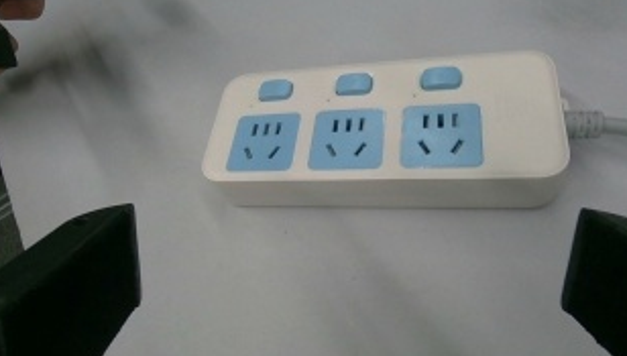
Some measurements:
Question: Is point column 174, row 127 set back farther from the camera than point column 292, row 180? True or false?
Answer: true

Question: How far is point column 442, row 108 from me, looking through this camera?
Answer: 20.5 centimeters

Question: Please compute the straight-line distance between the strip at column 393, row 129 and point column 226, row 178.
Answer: 8.3 centimeters

